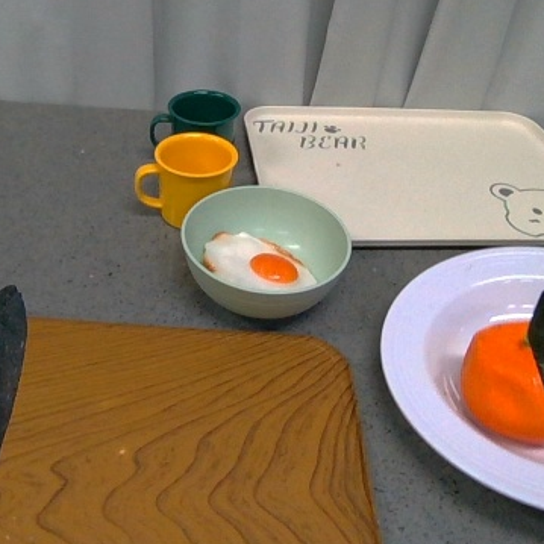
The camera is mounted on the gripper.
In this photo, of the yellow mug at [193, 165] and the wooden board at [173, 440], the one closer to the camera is the wooden board.
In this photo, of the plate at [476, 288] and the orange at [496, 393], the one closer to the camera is the orange.
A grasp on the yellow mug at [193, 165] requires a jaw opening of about nine centimetres.
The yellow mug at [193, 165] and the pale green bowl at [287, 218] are eleven centimetres apart.
